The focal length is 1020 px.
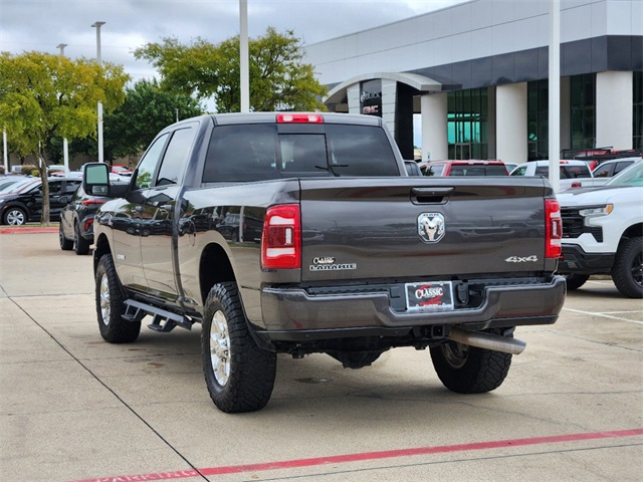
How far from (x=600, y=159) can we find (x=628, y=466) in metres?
31.6

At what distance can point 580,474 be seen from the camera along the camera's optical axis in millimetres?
5539

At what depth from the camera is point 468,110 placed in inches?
2537

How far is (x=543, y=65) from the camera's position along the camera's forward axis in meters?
51.3

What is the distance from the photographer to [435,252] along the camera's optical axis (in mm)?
6395

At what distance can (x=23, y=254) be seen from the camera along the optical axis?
71.2 feet

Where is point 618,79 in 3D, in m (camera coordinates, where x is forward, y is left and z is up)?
(48.31, -14.02, 7.61)

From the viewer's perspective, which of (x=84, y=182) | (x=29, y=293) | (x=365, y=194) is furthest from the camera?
(x=29, y=293)

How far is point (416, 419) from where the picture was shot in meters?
6.83

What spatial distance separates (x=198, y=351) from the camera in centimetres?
968

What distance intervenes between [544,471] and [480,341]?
1.09 m

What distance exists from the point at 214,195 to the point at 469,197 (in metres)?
1.85

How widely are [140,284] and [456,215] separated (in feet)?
12.0

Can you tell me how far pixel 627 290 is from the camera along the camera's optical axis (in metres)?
13.3

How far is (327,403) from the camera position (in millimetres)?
7367

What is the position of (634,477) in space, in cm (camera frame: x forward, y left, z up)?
(551, -168, -127)

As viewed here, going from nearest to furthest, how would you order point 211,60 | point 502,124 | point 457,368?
point 457,368 → point 211,60 → point 502,124

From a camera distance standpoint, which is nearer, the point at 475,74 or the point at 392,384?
the point at 392,384

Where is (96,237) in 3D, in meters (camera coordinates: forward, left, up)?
(10.49, 2.30, 0.04)

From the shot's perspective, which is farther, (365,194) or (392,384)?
(392,384)

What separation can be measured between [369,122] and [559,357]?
2.72 metres

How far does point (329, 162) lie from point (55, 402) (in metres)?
2.88

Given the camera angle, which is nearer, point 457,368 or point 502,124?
point 457,368
